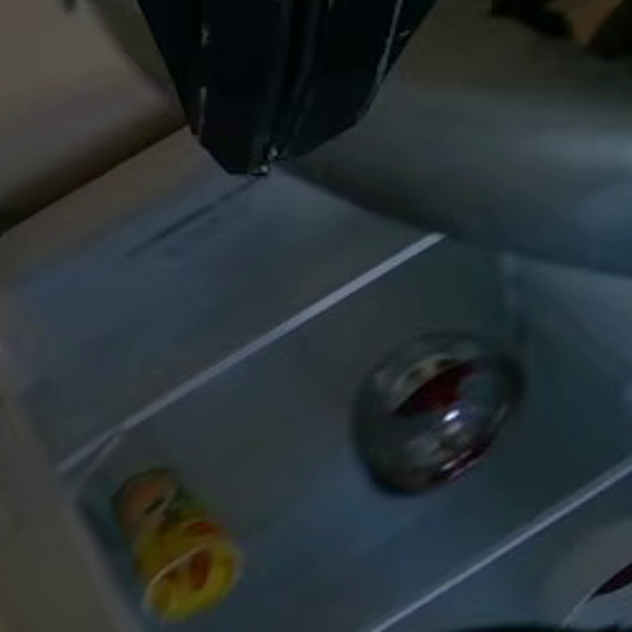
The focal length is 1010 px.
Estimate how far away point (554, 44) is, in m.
0.339
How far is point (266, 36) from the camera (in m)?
0.086
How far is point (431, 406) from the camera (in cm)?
84.3
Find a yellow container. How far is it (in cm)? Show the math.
Position in the image: (184, 556)
Opposite edges: (141, 475), (207, 607)
Span in pixels = √((207 - 141)² + (607 - 475)²) = 148 px
Real span ≈ 11.3 cm
Depth = focal length × real span / span in pixels = 1010 × 11.3 / 148 = 77.1 cm
